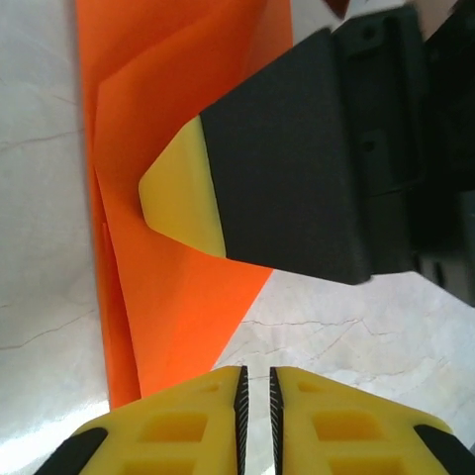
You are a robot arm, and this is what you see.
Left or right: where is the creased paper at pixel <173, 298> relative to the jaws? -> left
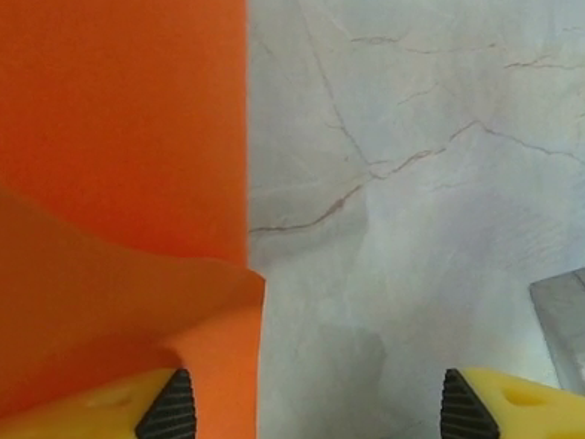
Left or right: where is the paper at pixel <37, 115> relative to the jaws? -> left
